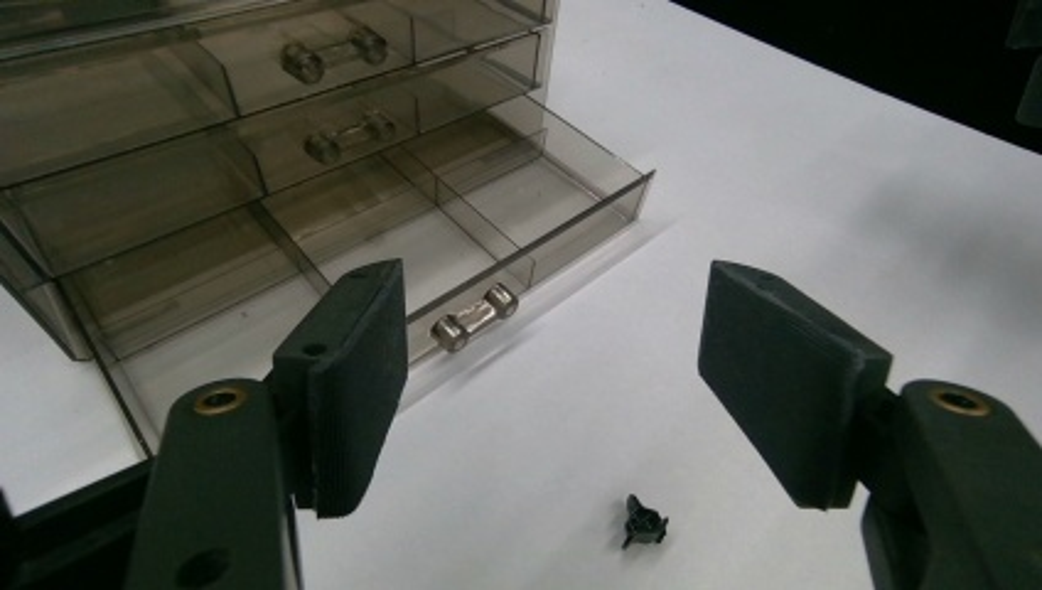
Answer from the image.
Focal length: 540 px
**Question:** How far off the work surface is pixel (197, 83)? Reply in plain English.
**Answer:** Its height is 8.7 cm.

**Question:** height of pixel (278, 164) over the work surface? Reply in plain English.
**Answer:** Its height is 5.0 cm.

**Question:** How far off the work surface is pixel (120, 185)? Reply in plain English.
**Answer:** Its height is 6.3 cm.

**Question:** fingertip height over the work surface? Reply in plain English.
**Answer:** The drop is 8.7 cm.

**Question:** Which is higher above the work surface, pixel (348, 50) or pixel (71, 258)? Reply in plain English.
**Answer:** It's pixel (348, 50).

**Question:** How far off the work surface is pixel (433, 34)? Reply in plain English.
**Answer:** Its height is 8.1 cm.

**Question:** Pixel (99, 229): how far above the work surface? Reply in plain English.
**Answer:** Its height is 5.0 cm.

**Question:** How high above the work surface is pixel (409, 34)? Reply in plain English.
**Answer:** It's 8.4 cm up.

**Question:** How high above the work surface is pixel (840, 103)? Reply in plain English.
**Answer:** Its height is 0.0 cm.

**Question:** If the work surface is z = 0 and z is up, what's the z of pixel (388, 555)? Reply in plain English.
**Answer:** Its height is 0.0 cm.

